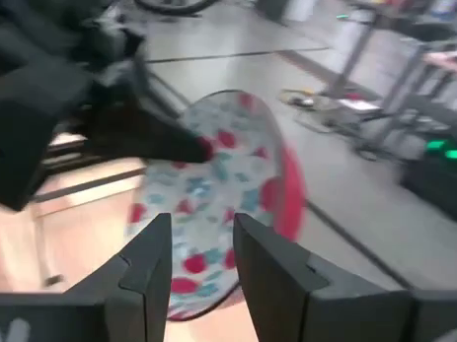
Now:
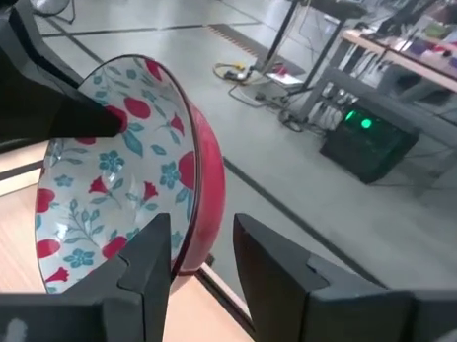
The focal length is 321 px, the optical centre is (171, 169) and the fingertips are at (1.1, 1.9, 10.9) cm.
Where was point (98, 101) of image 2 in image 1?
[193, 131]
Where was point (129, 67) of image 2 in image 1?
[224, 101]
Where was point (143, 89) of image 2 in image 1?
[234, 120]
